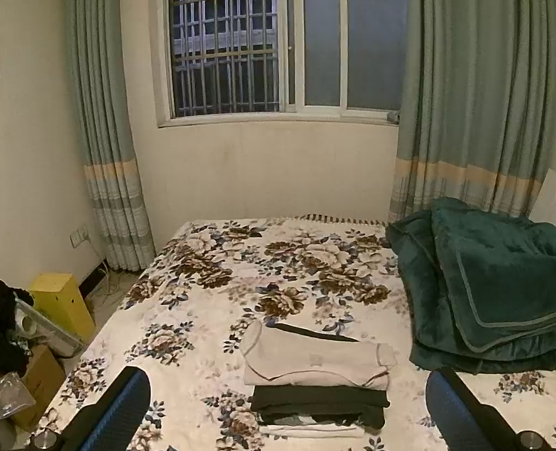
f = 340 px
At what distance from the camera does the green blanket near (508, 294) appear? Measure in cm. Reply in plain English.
I'd say 70.3 centimetres.

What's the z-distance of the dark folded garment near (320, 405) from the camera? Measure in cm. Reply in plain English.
Roughly 58.1 centimetres from the viewpoint.

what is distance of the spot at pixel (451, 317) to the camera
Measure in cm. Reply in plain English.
74.4 centimetres, roughly.

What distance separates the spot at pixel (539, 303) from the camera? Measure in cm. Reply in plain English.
The camera is 66.9 centimetres from the spot at pixel (539, 303).

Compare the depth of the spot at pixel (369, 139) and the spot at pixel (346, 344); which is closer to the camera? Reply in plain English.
The spot at pixel (346, 344) is closest.

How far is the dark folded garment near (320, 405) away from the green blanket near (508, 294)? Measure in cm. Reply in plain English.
Roughly 55.9 centimetres.

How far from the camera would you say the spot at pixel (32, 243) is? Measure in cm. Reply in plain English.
Looks like 145.0 centimetres.

